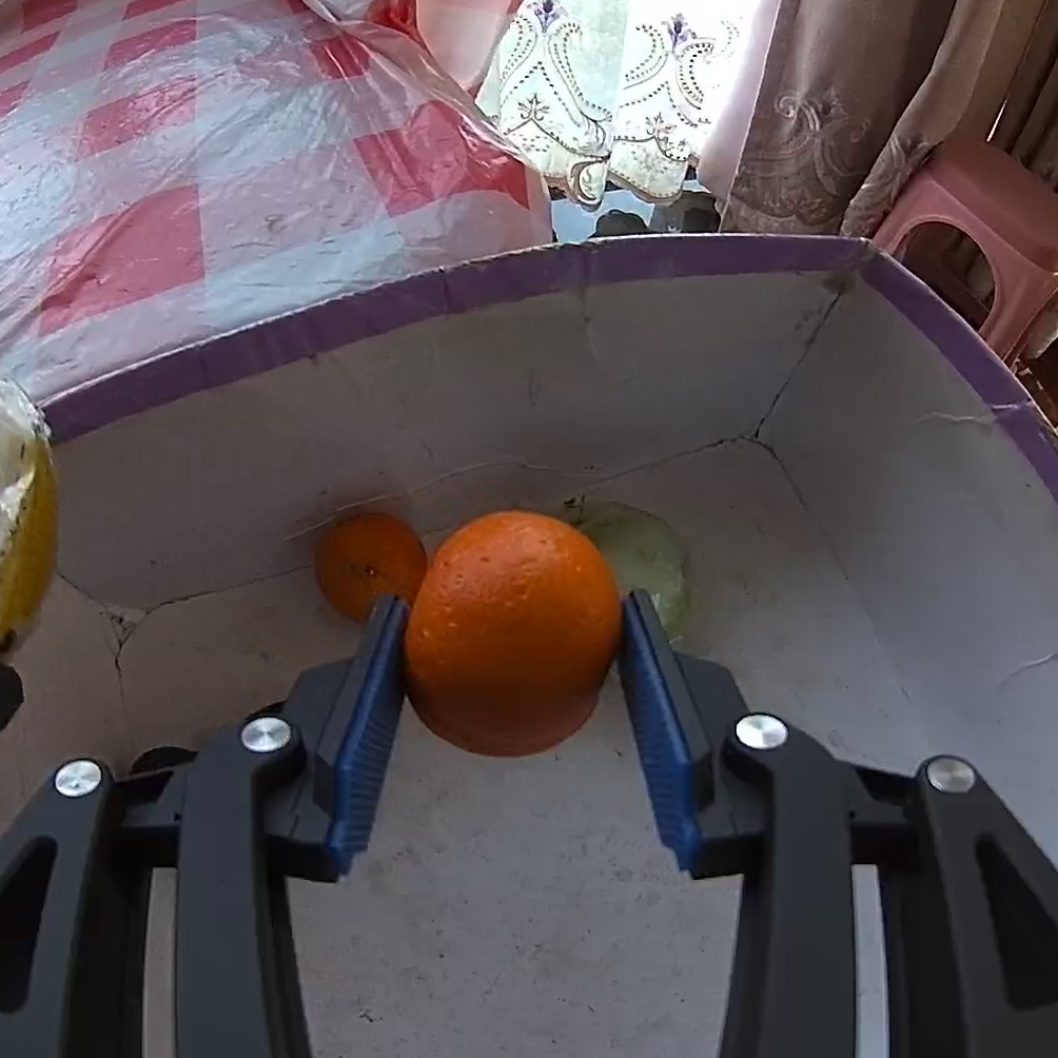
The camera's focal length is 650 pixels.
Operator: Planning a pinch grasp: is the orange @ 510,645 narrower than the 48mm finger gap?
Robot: yep
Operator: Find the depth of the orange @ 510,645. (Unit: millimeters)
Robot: 97mm
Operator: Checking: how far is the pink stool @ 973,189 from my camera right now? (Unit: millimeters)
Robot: 711mm
